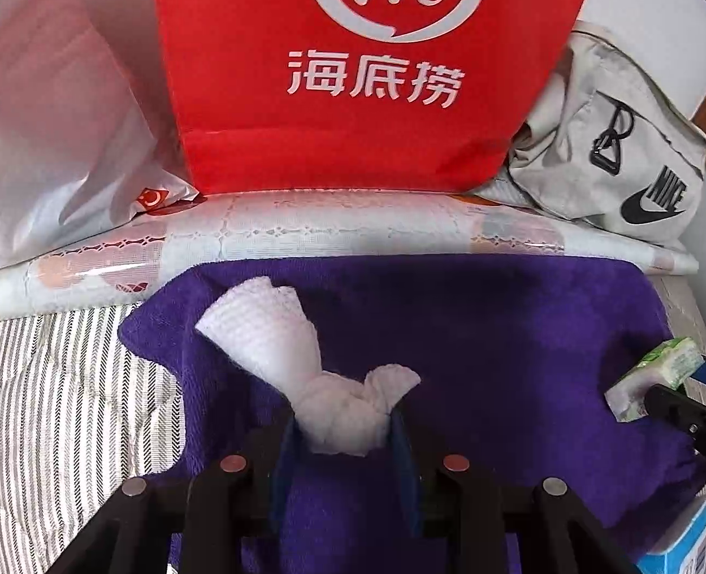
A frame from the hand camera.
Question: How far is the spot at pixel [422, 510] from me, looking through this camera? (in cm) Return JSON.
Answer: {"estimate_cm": 6.1}

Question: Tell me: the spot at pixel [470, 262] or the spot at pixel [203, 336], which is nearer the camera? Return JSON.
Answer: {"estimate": "spot at pixel [203, 336]"}

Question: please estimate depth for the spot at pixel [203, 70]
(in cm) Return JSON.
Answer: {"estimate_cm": 13.4}

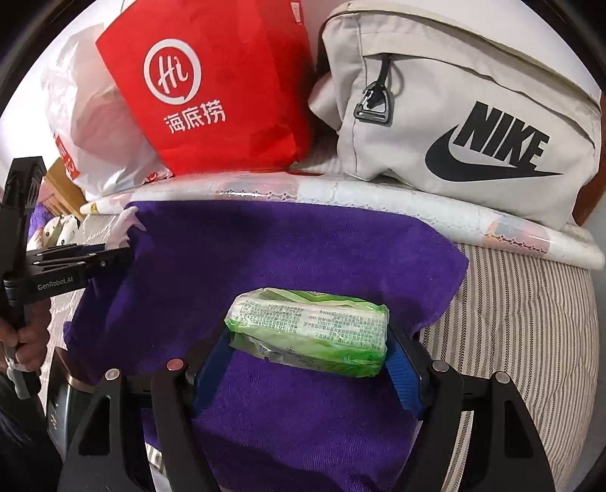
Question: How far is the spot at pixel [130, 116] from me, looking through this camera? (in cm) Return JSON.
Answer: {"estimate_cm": 23.3}

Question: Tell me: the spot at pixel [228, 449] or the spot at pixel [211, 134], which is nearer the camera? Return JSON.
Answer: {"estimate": "spot at pixel [228, 449]"}

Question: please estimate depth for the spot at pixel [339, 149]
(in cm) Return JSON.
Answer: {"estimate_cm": 21.4}

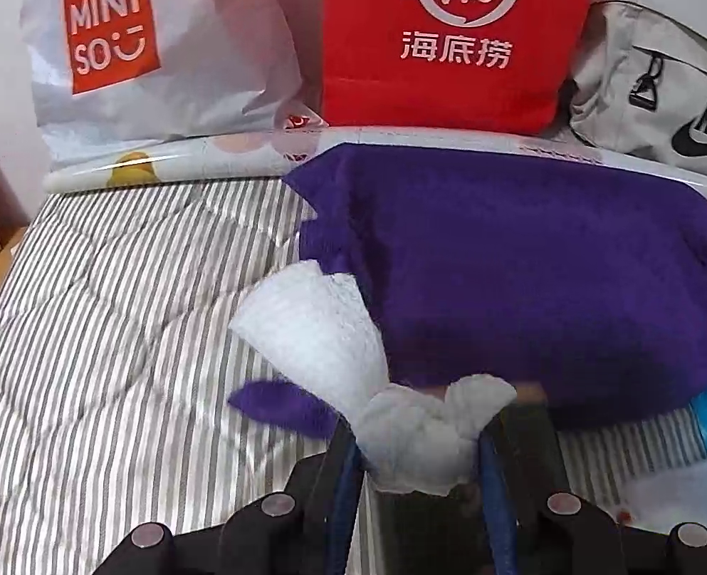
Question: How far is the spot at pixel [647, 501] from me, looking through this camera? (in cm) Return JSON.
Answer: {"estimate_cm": 16.7}

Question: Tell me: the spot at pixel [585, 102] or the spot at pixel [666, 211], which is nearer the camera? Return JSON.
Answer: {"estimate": "spot at pixel [666, 211]"}

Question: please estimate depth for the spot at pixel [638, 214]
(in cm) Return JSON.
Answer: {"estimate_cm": 32.8}

